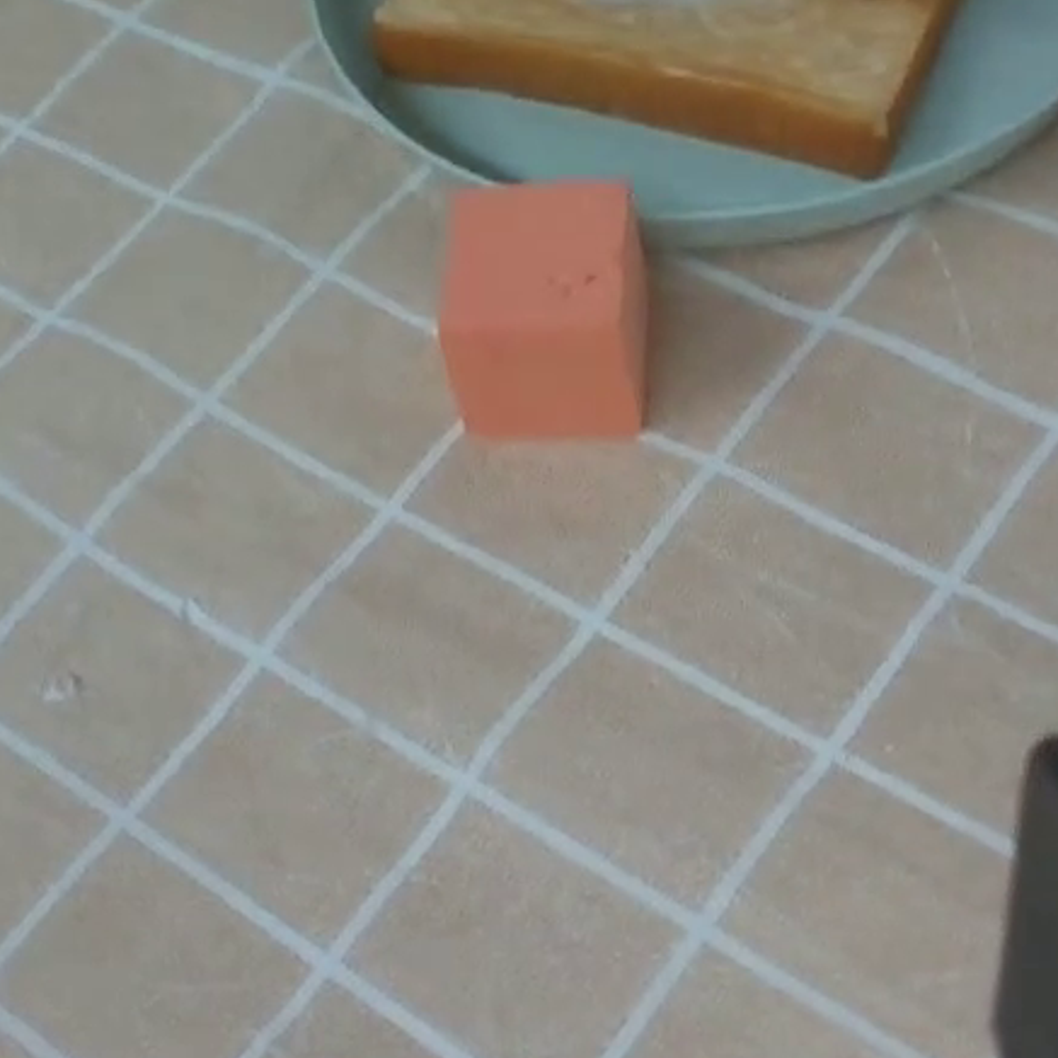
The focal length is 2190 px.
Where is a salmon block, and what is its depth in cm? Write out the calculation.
Position in the image: (543, 272)
Endpoints: (543, 185), (543, 437)
Size in pixels = 437 − 185 = 252 px
True size ≈ 4.8 cm
Distance = focal length × true size / size in pixels = 2190 × 4.8 / 252 = 41.7 cm
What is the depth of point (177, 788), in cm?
39.9
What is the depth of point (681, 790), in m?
0.38
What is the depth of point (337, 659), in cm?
40.8
